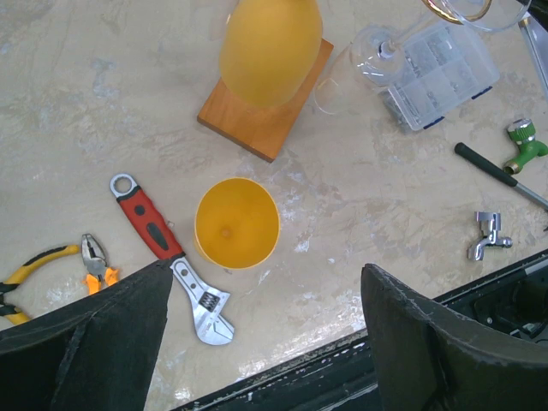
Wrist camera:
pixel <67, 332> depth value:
7.8cm.
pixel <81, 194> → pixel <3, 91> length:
16.1cm.
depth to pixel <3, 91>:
46.8cm.
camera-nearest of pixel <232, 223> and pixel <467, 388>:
Pixel <467, 388>.
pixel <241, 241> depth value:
41.2cm.
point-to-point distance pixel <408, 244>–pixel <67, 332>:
55.2cm.
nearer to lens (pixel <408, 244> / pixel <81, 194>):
Pixel <81, 194>.
